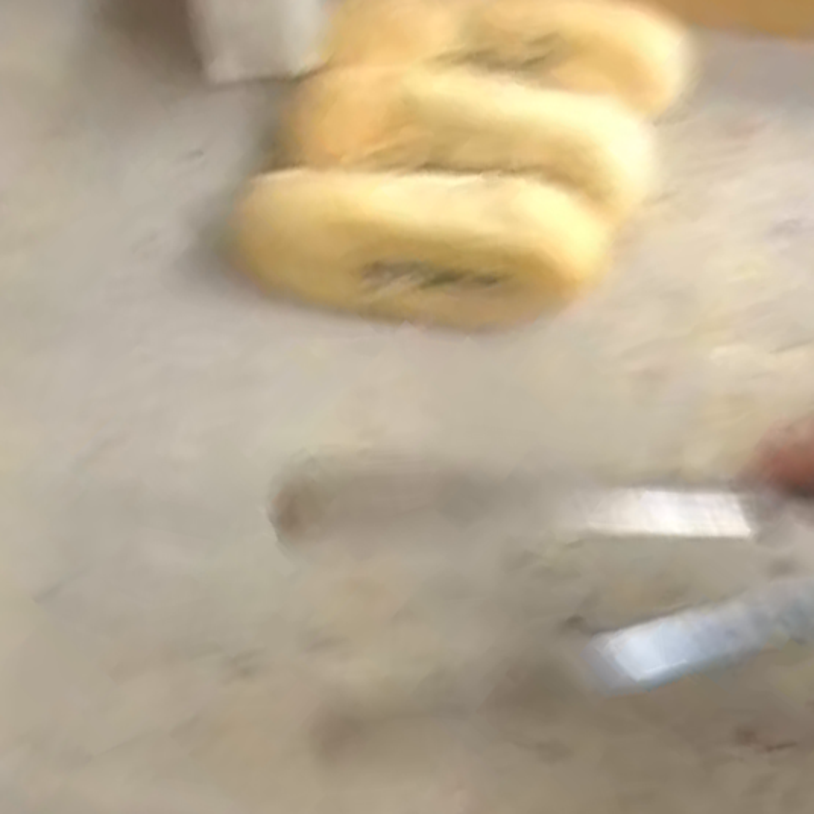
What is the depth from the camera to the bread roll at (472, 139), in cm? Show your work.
Edges: (294, 100), (657, 165)
True size across the line of sight ≈ 15.3 cm
Size in the image = √((657 - 294)² + (165 - 100)²) = 369 px
Focal length ≈ 1160 px
Distance from the camera = focal length × true size / size in the image = 1160 × 15.3 / 369 = 48.1 cm
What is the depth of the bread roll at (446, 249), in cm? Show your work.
Edges: (232, 239), (609, 259)
True size across the line of sight ≈ 15.4 cm
Size in the image = √((609 - 232)² + (259 - 239)²) = 378 px
Distance from the camera = focal length × true size / size in the image = 1160 × 15.4 / 378 = 47.3 cm
